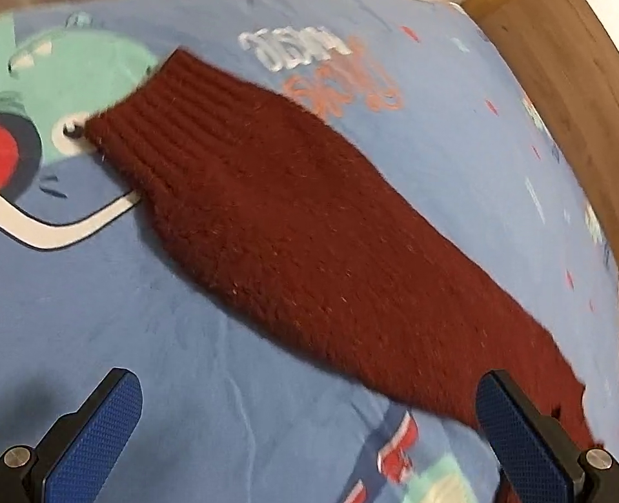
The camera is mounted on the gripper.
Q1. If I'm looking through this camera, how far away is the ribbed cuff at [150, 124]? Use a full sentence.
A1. Measured from the camera, the ribbed cuff at [150, 124] is 209 mm away.

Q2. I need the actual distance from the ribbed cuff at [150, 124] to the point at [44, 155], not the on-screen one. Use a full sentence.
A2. Between the ribbed cuff at [150, 124] and the point at [44, 155], the distance is 65 mm.

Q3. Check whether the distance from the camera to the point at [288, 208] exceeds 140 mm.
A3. yes

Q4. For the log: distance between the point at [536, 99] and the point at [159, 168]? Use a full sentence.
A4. The actual distance between the point at [536, 99] and the point at [159, 168] is close to 1814 mm.

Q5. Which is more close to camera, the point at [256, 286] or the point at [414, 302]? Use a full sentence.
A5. Of the point at [256, 286] and the point at [414, 302], the camera is closer to the point at [256, 286].

